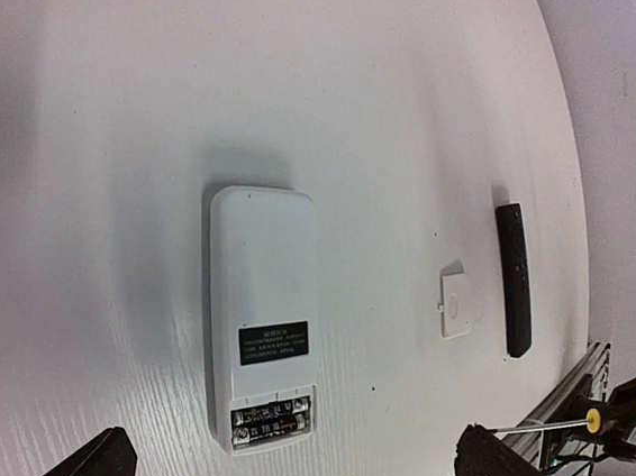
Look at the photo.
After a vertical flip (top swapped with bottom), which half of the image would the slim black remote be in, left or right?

Right.

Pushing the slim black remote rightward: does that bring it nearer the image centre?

No.

